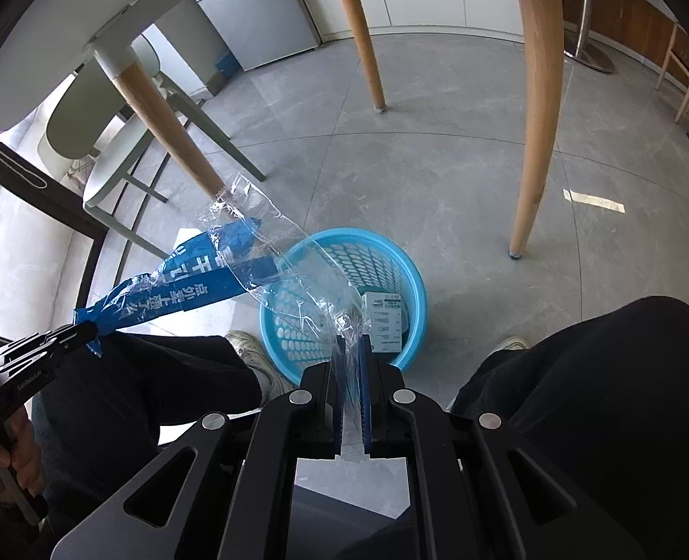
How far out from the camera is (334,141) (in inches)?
35.10

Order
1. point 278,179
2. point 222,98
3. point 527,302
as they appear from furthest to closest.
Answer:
point 222,98
point 278,179
point 527,302

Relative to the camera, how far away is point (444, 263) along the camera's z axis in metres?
0.668

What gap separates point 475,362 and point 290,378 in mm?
430

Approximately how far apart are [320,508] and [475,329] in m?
0.540

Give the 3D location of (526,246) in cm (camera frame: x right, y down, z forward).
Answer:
(47.6, -8.7, 61.3)

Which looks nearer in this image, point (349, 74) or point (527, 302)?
point (527, 302)

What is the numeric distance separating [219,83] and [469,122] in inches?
60.98

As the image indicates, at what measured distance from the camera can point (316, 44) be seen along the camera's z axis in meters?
1.158

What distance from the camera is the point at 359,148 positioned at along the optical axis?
0.851 meters

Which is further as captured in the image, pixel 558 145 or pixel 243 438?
pixel 558 145

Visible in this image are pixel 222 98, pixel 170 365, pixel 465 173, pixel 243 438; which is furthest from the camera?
pixel 222 98

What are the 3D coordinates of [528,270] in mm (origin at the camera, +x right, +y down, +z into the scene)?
(466, -22, 597)

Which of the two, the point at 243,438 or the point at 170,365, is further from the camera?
the point at 170,365

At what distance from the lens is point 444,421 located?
0.213ft

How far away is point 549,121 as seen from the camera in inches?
10.30

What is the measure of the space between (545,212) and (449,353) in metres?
0.483

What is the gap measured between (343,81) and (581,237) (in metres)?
1.104

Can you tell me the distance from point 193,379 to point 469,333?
58.6cm

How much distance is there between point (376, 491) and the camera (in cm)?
54.1

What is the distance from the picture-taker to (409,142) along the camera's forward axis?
2.644ft

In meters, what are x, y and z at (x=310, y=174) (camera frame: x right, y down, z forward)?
(-0.113, -0.350, 0.873)

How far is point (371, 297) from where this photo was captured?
56.1 centimetres
